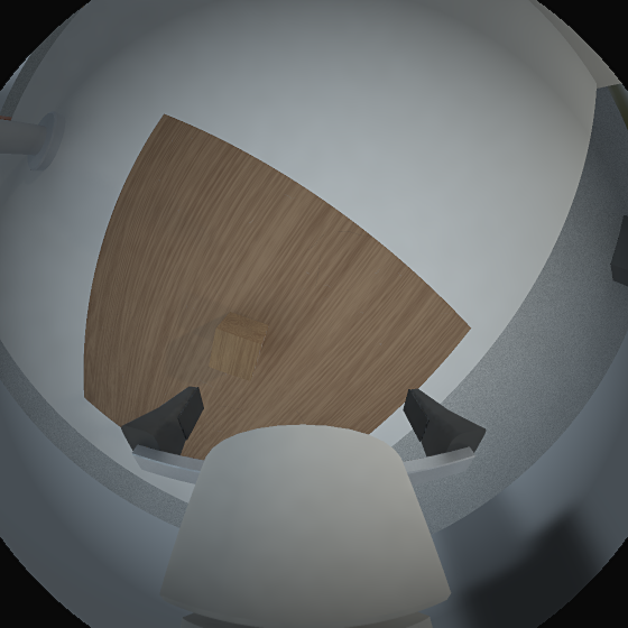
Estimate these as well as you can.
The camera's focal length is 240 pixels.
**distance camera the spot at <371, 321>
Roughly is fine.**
Approx. 22 cm.

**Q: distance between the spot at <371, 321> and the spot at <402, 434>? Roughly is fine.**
Approx. 18 cm.

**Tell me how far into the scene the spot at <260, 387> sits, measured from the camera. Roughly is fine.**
Approx. 25 cm.

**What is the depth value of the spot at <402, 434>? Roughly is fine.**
Approx. 28 cm.

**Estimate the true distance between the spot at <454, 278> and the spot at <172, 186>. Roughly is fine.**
Approx. 29 cm.

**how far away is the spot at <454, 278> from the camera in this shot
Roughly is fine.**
Approx. 21 cm.

